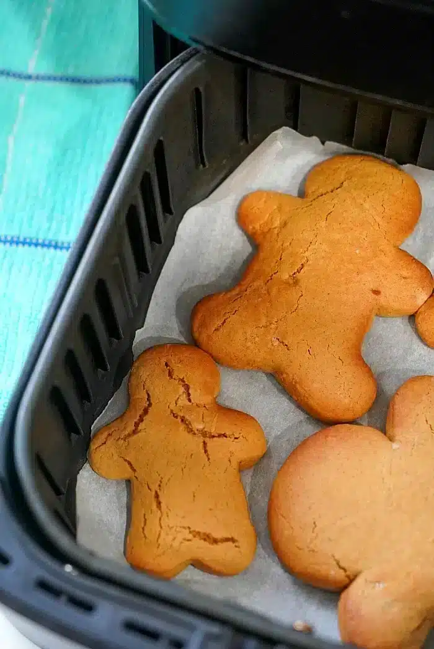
Tip to tip, the ventilation slot at pixel (199, 126) measures about 3.6 cm.
The width across the golden brown cookie at pixel (320, 284) works out to 8.5 cm.
